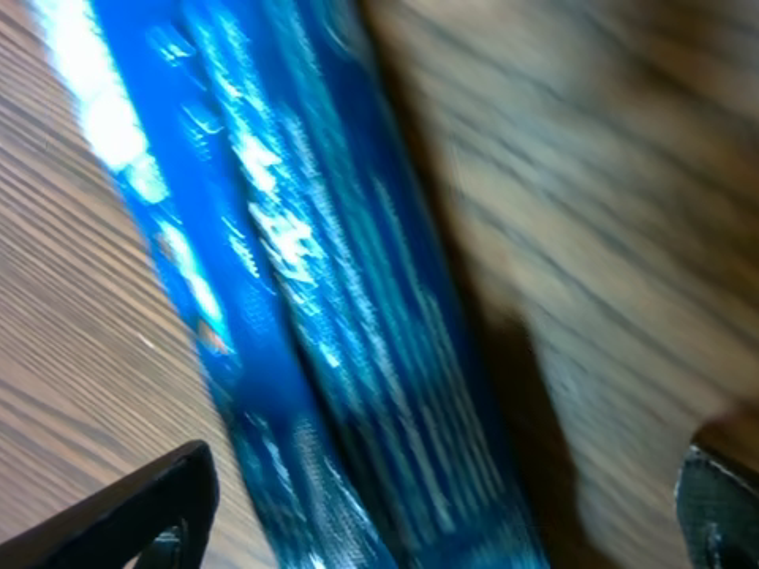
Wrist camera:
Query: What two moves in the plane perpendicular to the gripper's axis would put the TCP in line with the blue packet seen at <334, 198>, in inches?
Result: left by 0.7 in, up by 1.9 in
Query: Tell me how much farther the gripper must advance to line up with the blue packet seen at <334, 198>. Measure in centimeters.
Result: 0.9 cm
